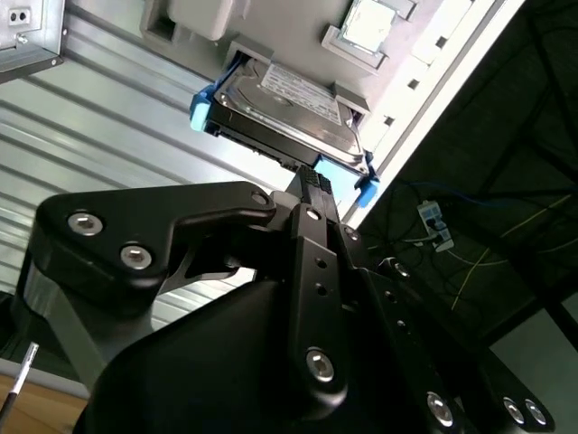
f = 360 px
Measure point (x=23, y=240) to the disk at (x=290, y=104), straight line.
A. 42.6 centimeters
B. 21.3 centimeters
A
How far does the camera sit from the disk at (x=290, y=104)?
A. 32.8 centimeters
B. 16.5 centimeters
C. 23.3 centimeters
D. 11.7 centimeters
C
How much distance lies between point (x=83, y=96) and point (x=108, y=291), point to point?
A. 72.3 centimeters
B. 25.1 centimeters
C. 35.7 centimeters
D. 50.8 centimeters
C
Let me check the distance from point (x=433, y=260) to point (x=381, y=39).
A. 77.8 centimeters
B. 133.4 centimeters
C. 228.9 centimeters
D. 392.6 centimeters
B
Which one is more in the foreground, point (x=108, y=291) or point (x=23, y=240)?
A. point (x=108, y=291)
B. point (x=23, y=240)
A
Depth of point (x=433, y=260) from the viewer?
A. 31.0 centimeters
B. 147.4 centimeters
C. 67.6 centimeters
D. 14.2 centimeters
B
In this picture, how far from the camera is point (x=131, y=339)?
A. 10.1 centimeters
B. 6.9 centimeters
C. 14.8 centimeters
B
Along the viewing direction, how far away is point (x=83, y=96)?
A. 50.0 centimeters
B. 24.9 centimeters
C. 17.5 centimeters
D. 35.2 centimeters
D
